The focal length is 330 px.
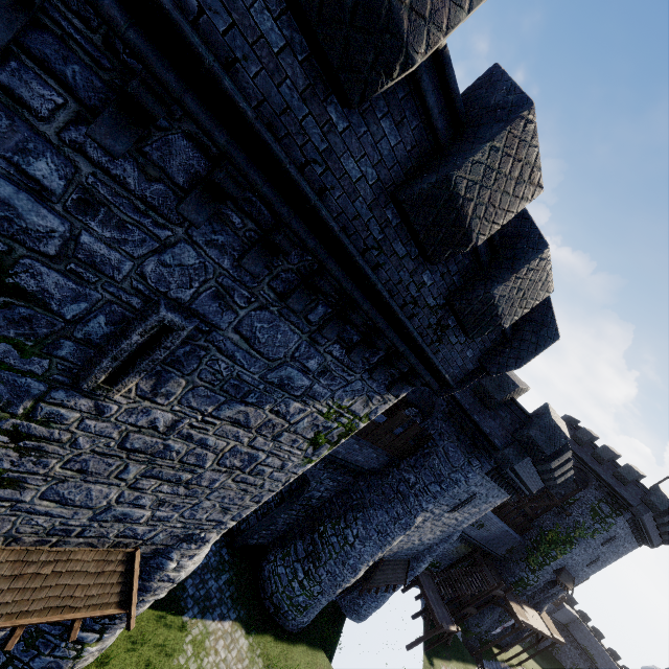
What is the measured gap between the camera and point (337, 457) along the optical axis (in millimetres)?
15547

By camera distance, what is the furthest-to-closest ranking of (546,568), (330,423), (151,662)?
(546,568) > (151,662) > (330,423)

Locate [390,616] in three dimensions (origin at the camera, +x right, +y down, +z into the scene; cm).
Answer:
(416, 2098, 2491)

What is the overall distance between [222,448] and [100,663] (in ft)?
34.1

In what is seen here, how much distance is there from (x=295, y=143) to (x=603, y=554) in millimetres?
49669

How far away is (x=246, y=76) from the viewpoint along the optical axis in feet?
10.2

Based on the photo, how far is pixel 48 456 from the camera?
5.61m

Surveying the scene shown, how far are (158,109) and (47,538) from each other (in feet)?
28.1

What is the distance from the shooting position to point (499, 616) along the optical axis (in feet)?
115

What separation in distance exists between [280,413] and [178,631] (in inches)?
506

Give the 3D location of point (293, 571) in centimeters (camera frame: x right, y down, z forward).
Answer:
(-219, 1257, 1777)

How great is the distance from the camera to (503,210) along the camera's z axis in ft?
15.3

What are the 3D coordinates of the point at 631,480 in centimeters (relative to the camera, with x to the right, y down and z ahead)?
(2887, 1415, 3247)

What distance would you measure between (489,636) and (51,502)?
46.7m

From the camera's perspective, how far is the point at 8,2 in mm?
2572

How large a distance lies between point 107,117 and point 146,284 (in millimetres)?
1918

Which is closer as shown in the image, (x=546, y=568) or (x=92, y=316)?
(x=92, y=316)

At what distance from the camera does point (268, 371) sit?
6.34 meters

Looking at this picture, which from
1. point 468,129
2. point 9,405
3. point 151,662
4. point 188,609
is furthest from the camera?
point 188,609

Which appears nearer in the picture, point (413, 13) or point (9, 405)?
point (413, 13)

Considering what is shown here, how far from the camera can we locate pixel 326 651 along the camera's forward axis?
61.1ft

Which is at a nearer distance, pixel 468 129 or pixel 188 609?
pixel 468 129

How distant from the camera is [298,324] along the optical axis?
589 centimetres
